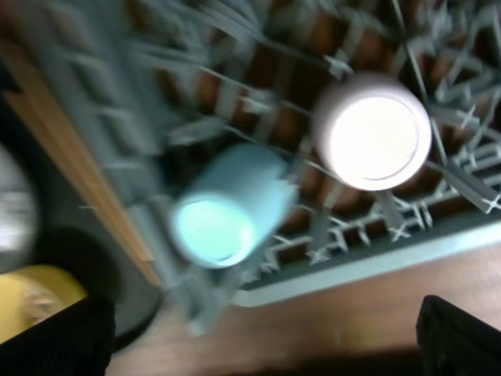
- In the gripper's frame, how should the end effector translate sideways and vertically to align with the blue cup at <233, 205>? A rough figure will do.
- Left by 2 centimeters, down by 3 centimeters
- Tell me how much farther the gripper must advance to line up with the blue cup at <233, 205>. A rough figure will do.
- ~11 centimeters
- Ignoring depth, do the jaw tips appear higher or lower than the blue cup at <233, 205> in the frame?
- Lower
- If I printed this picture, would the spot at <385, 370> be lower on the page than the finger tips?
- Yes
